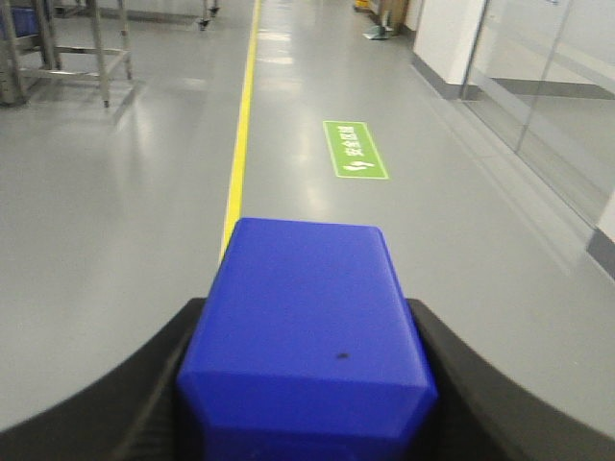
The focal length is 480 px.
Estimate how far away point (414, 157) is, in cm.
260.1
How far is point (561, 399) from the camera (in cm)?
133.3
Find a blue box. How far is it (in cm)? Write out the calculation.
Position in the image: (304, 367)
Endpoints: (192, 339), (418, 339)
Size in pixels = 418 - 192 = 226 px
Real size ≈ 4.6 cm
Depth = focal length · real size / size in pixels = 480 · 4.6 / 226 = 9.8 cm
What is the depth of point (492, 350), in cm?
146.0
